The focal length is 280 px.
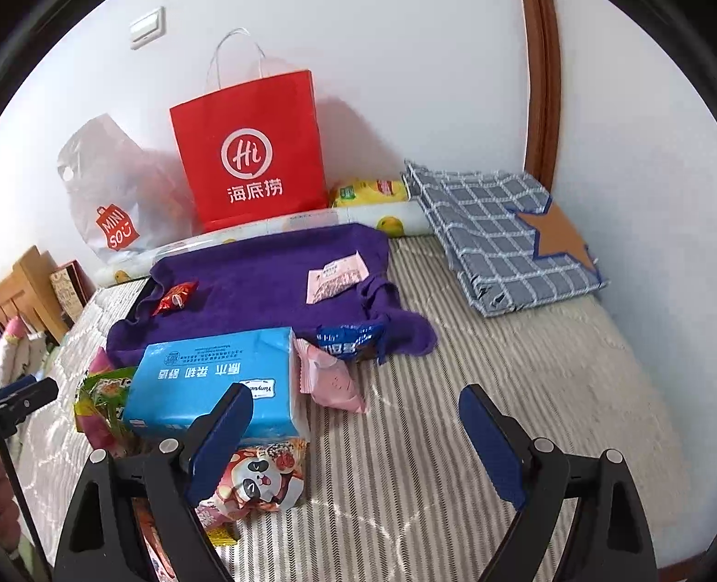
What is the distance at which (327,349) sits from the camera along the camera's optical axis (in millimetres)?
234

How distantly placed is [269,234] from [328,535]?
0.38 meters

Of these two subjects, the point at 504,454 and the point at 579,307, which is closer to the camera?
the point at 504,454

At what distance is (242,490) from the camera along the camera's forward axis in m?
0.13

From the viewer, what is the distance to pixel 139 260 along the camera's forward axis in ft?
1.28

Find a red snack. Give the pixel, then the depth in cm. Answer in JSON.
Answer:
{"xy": [176, 298], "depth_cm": 31.0}

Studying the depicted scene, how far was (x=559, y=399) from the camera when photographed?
206 mm

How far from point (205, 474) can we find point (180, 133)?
47.1 centimetres

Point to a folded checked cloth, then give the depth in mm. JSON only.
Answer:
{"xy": [503, 233], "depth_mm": 373}

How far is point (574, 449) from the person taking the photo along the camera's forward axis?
163mm

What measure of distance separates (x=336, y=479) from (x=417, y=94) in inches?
23.65

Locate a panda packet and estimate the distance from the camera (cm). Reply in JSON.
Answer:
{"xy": [260, 482], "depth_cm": 13.5}

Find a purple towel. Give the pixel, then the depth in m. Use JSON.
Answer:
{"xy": [269, 284], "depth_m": 0.360}

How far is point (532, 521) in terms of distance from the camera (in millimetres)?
37

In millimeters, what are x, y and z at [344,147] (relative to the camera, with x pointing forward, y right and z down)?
(504, -26, -283)

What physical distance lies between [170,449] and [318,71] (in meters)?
0.57

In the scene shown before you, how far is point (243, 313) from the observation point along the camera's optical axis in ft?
1.04

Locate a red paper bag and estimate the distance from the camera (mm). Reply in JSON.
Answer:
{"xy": [251, 151], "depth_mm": 374}

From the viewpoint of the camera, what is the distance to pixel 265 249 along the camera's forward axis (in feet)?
1.32

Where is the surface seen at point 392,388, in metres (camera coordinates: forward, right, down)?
(0.239, 0.030, 0.086)

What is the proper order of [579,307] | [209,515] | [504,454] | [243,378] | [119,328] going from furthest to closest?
1. [579,307]
2. [119,328]
3. [243,378]
4. [209,515]
5. [504,454]

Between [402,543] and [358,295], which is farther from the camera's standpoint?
[358,295]

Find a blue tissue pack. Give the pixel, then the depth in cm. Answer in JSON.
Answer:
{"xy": [214, 381], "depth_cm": 18.1}
